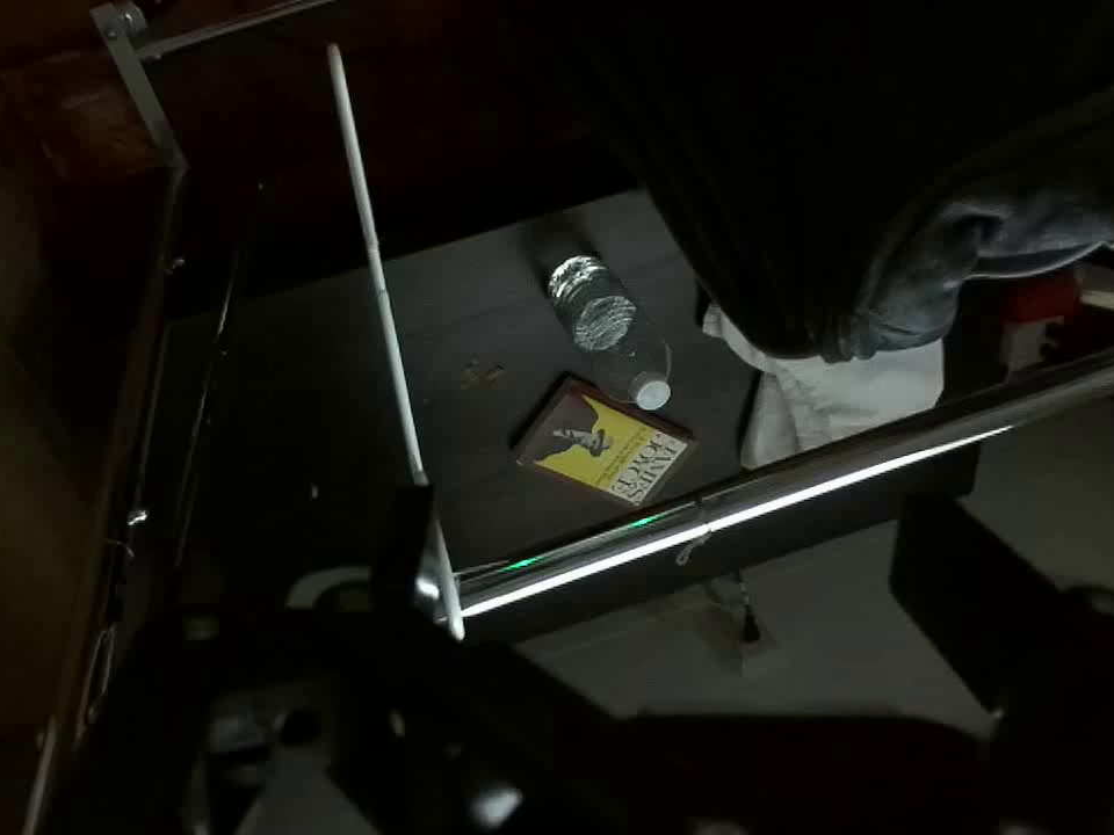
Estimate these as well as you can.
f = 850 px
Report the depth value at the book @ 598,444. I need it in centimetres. 90.9 centimetres
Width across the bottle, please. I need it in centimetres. 6.6 centimetres
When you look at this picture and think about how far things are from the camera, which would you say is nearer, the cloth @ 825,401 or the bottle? the bottle
